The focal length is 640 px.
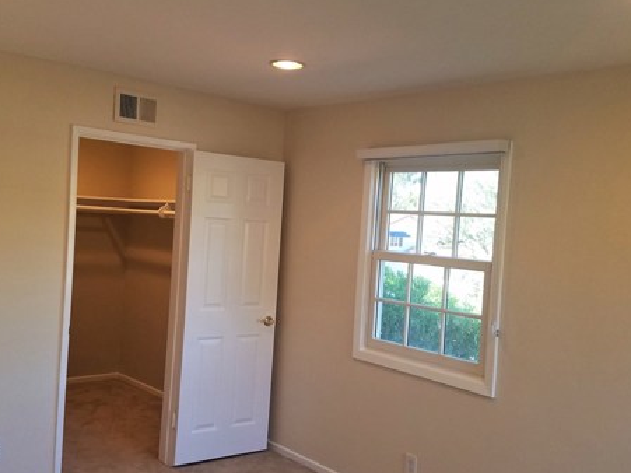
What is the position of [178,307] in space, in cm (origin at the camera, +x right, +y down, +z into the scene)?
(-85, 44, 392)

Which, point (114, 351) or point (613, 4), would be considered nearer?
point (613, 4)

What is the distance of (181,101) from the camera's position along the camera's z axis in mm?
3852

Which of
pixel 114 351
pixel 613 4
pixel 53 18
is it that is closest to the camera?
pixel 613 4

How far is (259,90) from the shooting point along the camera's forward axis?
3.77 meters

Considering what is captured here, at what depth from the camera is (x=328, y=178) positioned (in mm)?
4078

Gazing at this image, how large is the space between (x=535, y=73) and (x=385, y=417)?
2016mm

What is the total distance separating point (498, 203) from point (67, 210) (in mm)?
2270

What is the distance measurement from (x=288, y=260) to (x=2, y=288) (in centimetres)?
180

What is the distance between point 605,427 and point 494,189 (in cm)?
121

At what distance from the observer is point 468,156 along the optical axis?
3318 millimetres

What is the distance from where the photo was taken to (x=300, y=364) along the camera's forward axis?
4233 millimetres

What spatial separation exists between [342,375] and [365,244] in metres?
0.83

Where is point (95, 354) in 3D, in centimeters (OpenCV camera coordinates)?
(-200, 108, 574)

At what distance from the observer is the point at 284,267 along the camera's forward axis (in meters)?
4.36

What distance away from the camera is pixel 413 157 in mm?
3532

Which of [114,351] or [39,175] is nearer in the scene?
[39,175]

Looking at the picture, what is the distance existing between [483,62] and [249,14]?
112 centimetres

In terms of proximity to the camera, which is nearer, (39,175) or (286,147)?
(39,175)

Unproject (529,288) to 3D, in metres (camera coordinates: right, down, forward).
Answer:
(1.01, 0.25, 3.03)

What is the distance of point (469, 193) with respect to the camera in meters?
3.35

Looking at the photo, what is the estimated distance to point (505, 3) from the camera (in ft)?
7.00

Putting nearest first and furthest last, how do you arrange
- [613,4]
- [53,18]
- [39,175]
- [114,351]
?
[613,4]
[53,18]
[39,175]
[114,351]
